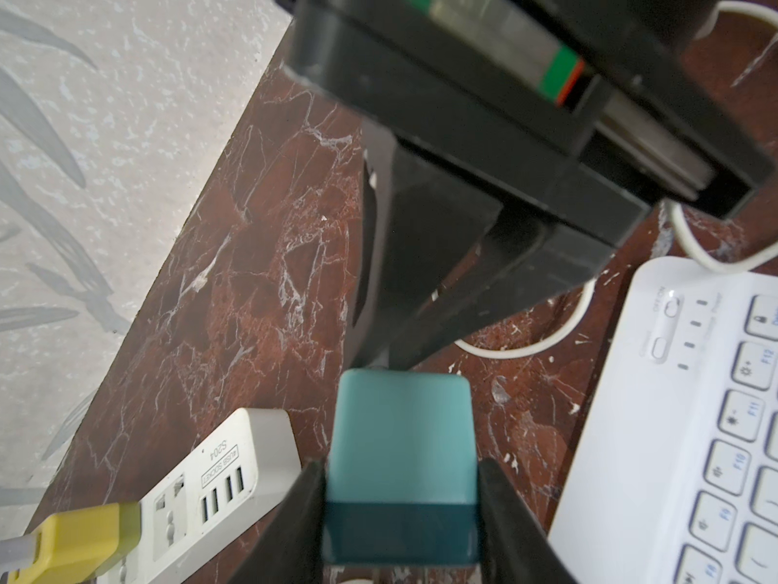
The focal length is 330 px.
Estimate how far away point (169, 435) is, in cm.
27.8
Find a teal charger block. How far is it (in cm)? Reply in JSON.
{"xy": [400, 509], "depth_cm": 7.8}
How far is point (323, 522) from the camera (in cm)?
7.8
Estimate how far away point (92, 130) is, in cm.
35.3
